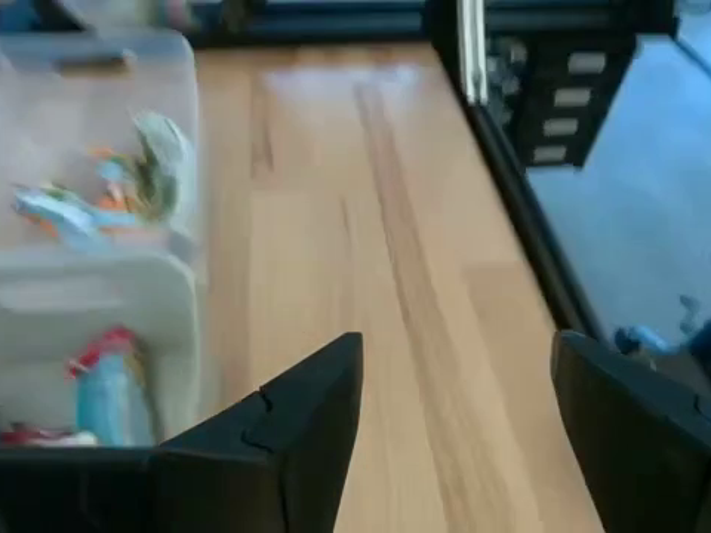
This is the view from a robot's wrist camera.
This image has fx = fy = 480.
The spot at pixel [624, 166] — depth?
About 159.1 centimetres.
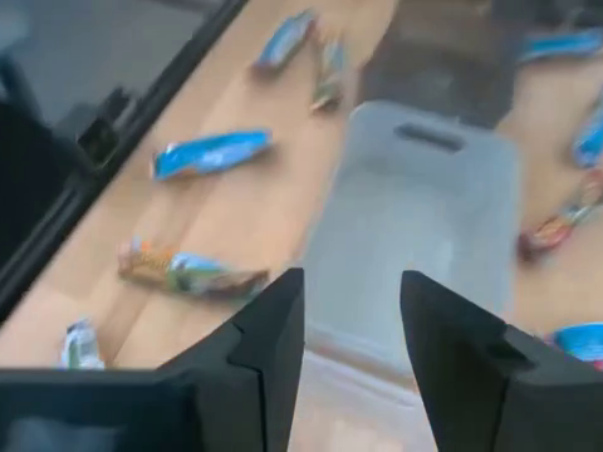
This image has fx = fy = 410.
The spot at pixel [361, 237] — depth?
About 36.2 centimetres.
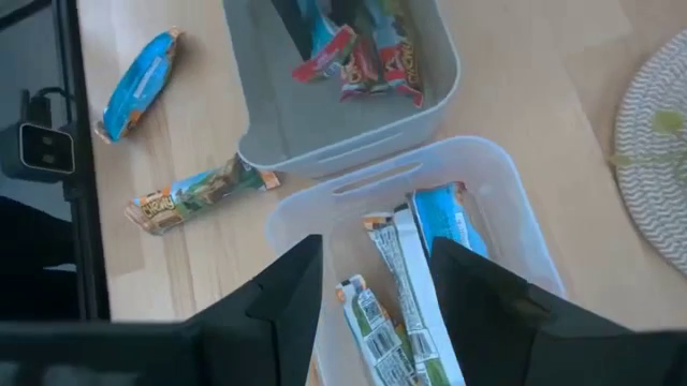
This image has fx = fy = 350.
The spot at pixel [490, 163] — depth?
About 21.0 centimetres.
